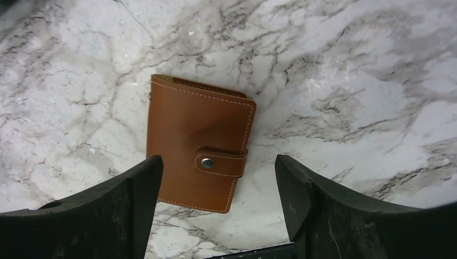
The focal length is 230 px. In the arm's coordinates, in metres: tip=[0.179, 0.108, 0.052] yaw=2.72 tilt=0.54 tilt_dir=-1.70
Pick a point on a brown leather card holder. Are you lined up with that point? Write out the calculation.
Brown leather card holder: pixel (202, 113)
Spot straight below the gripper: (226, 143)
Offset right in the picture ~ -0.018 m
Offset up in the picture ~ 0.023 m
Picture right, in the arm's axes = (cos(yaw), sin(yaw)) = (cos(2.72), sin(2.72)) = (-0.912, 0.409)
Picture up, in the arm's axes = (-sin(yaw), cos(yaw)) = (-0.409, -0.912)
Move = offset right * picture right + offset up * picture up = -0.018 * (-0.912, 0.409) + 0.023 * (-0.409, -0.912) = (0.007, -0.028) m
Goal = tip + move = (0.179, 0.108) + (0.007, -0.028) = (0.186, 0.080) m
Distance to move = sqrt(0.007**2 + (-0.028)**2) = 0.029 m
Lined up (within 0.02 m)? 0.029 >= 0.02, so no
